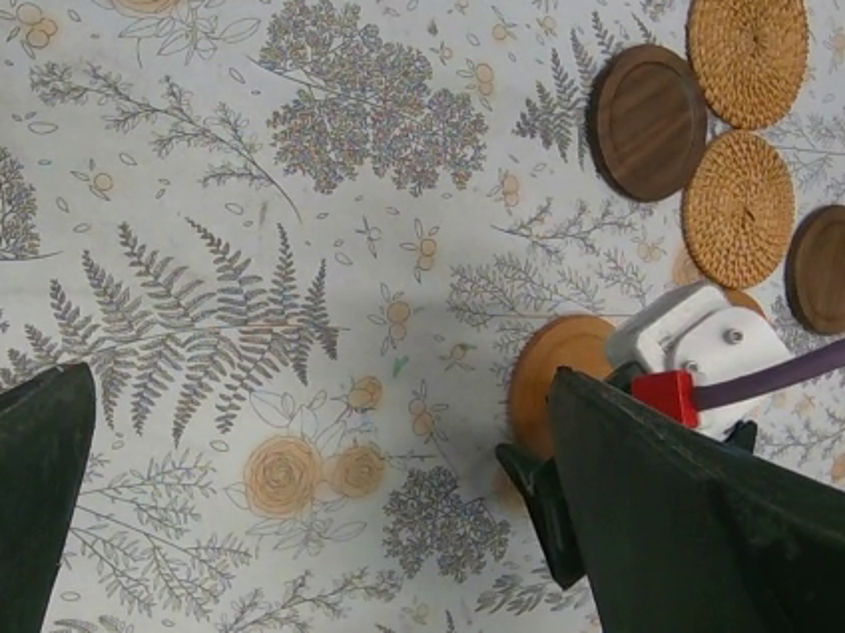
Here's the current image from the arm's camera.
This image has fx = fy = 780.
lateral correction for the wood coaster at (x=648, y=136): right
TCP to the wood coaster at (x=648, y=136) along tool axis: 27.6 cm
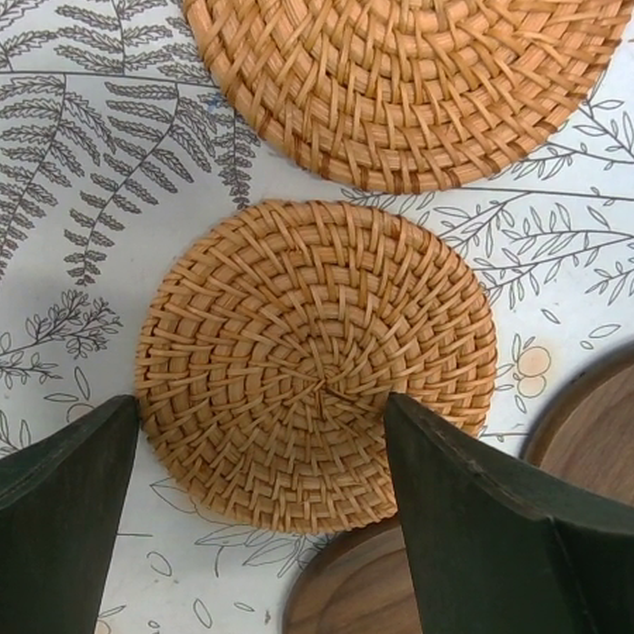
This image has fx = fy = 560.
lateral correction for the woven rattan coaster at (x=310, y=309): right
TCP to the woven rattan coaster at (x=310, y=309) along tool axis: 1.6 cm
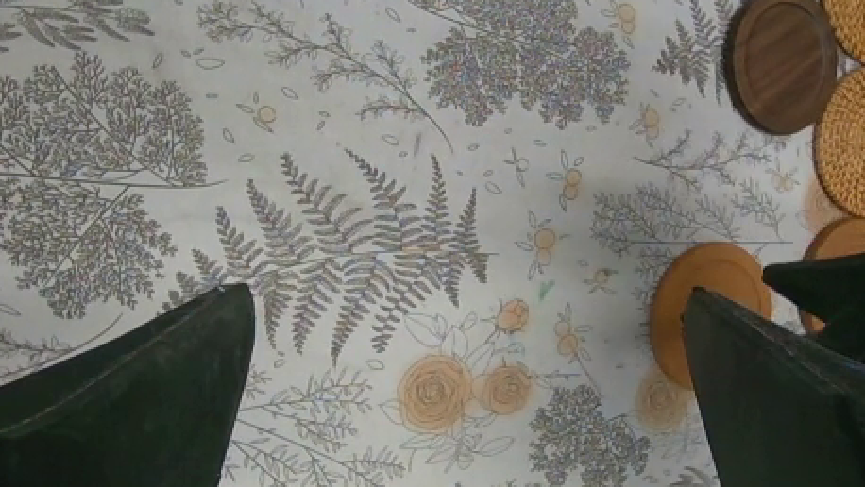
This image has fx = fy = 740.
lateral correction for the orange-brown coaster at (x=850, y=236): right
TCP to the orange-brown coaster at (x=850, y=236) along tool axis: 22.1 cm
